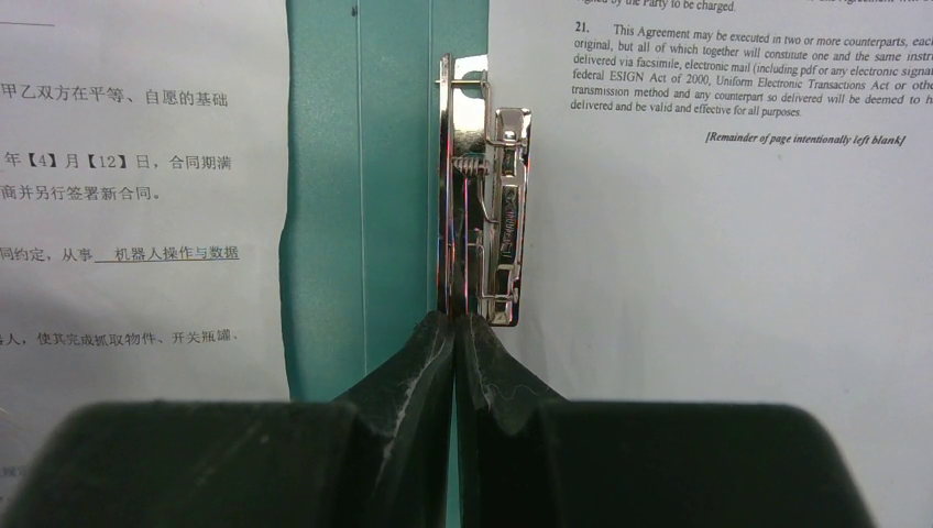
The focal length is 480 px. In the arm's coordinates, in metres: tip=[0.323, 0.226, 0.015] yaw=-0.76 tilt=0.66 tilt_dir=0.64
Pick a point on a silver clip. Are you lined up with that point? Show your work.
Silver clip: at (484, 165)
Going straight down, the gripper lands at: (452, 318)
Offset right in the image ≈ 0.010 m
Offset up in the image ≈ 0.048 m
Image right, in the arm's axes = (cos(yaw), sin(yaw)) = (cos(-0.76), sin(-0.76)) = (0.725, -0.689)
Image up, in the arm's axes = (-sin(yaw), cos(yaw)) = (0.689, 0.725)
Move = offset right · image right + offset up · image up = 0.010 · (0.725, -0.689) + 0.048 · (0.689, 0.725) = (0.040, 0.028) m
Target = tip + move = (0.323, 0.226) + (0.040, 0.028) = (0.363, 0.254) m
Distance to move = √(0.040² + 0.028²) = 0.049 m
Lined up (within 0.02 m)? 0.049 ≥ 0.02, so no
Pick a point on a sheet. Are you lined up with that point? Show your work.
Sheet: at (727, 285)
Going straight down, the gripper lands at: (452, 318)
Offset right in the image ≈ 0.102 m
Offset up in the image ≈ 0.006 m
Image right, in the arm's axes = (cos(yaw), sin(yaw)) = (cos(-0.76), sin(-0.76)) = (0.725, -0.689)
Image up, in the arm's axes = (-sin(yaw), cos(yaw)) = (0.689, 0.725)
Move = offset right · image right + offset up · image up = 0.102 · (0.725, -0.689) + 0.006 · (0.689, 0.725) = (0.078, -0.066) m
Target = tip + move = (0.323, 0.226) + (0.078, -0.066) = (0.401, 0.160) m
Distance to move = √(0.078² + (-0.066)²) = 0.102 m
Lined up (within 0.02 m)? 0.102 ≥ 0.02, so no
